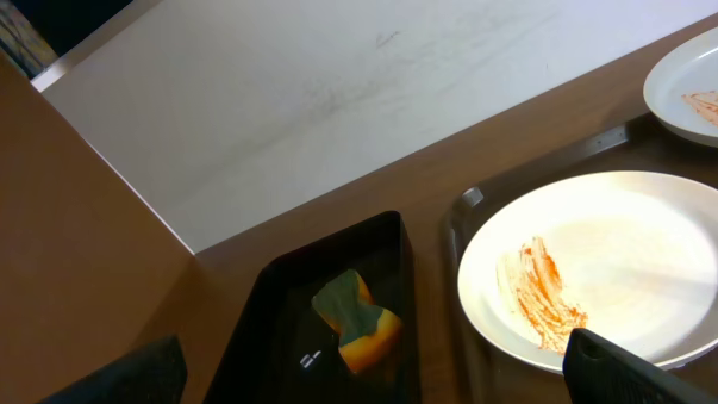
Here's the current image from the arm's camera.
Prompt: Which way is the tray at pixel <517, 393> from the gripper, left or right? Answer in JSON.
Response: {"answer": "right"}

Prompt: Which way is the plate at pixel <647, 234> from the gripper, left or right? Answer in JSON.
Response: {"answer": "right"}

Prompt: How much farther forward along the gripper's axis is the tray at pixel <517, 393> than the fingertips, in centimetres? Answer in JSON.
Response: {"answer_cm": 9.4}

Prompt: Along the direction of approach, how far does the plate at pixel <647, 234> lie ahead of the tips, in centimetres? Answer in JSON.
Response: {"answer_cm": 17.2}

